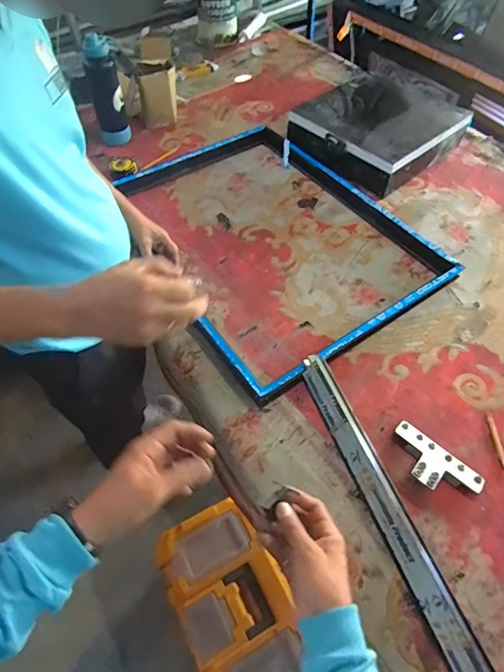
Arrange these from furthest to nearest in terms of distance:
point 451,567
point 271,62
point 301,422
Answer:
point 271,62 → point 301,422 → point 451,567

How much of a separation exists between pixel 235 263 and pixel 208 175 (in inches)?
14.89

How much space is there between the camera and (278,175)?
127.4 centimetres

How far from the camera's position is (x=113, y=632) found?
4.139 ft

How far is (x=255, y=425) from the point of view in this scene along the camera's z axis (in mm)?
791

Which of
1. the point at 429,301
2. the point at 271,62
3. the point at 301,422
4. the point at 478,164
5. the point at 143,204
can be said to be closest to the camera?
the point at 301,422

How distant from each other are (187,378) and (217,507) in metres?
0.53

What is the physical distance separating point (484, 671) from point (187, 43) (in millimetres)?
2200

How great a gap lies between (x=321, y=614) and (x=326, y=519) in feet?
0.33

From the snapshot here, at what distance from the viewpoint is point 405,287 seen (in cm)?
101.1

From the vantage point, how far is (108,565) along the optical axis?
1.33 metres

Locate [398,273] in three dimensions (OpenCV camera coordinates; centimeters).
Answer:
(35.9, -15.4, 103.7)

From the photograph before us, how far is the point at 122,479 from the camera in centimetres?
44.8

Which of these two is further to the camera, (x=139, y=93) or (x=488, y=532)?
(x=139, y=93)

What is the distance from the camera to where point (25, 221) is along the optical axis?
1.801 feet

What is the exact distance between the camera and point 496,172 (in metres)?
1.28

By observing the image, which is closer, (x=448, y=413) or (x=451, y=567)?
(x=451, y=567)

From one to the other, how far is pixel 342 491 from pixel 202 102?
1.42 meters

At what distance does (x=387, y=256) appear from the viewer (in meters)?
1.06

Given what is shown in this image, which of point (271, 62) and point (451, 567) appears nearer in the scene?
point (451, 567)

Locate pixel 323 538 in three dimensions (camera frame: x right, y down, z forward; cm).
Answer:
(8.3, 23.6, 49.9)

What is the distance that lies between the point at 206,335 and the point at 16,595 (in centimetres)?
54.6

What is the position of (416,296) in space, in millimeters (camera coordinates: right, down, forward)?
(364, -87, 937)
